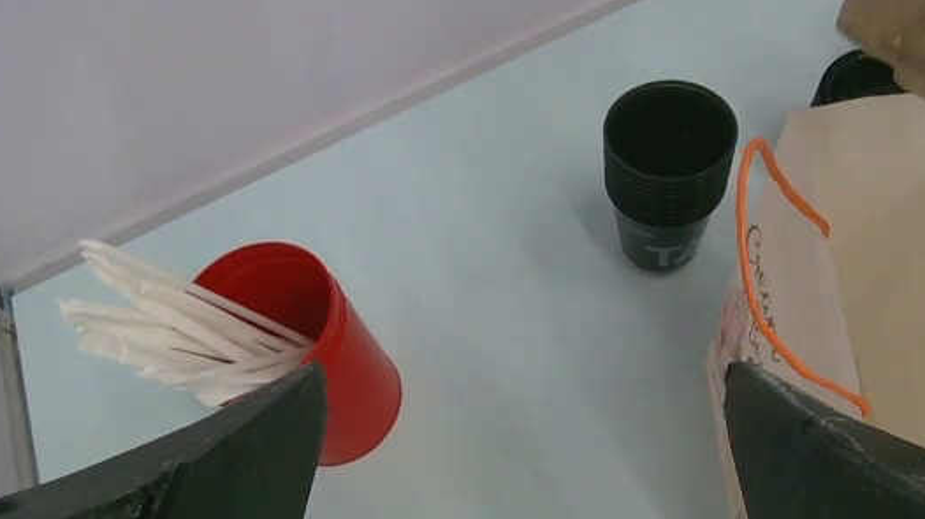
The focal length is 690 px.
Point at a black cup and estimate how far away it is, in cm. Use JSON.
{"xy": [670, 131], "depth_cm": 50.4}
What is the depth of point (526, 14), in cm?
70.6
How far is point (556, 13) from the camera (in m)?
0.724
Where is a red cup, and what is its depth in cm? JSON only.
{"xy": [280, 280], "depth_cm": 47.2}
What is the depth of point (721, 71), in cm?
67.5
